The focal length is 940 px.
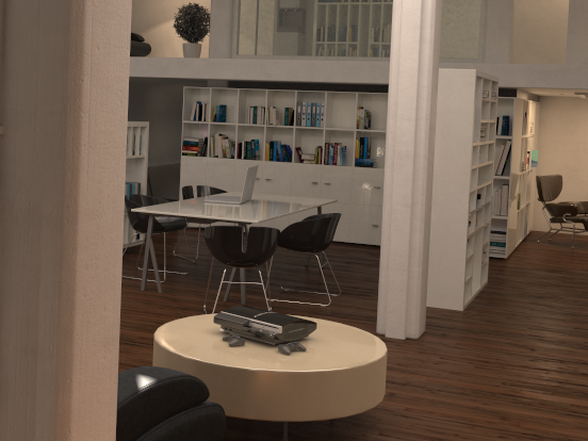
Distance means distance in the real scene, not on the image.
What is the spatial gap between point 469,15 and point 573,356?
767 centimetres

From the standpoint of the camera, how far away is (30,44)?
3.22 m

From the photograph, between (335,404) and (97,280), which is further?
(335,404)

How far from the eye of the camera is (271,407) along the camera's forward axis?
19.5 feet

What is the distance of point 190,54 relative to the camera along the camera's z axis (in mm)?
17419

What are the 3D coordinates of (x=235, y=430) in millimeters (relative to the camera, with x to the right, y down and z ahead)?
(-398, 1414, 6484)

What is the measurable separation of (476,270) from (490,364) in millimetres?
3674

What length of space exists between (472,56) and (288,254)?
4.43m

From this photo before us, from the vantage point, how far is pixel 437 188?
10.9 m

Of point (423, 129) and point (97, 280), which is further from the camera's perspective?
point (423, 129)

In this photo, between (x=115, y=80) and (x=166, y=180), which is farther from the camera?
(x=166, y=180)

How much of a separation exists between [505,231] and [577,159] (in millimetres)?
4308

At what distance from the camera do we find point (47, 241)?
327cm

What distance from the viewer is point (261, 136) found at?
16379 mm

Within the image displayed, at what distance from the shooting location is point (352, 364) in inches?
243

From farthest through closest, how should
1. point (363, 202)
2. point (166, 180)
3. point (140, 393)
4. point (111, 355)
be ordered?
point (166, 180), point (363, 202), point (140, 393), point (111, 355)

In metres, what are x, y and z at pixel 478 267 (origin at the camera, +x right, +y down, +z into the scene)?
(2.30, 0.58, 12.23)

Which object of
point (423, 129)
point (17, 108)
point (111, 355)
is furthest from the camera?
point (423, 129)

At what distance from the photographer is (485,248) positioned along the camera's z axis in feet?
41.9

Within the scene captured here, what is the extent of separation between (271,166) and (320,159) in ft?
2.81

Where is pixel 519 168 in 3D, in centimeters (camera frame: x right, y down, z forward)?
(365, -86, 1583)

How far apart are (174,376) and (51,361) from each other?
157cm

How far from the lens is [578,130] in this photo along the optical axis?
18.6 m
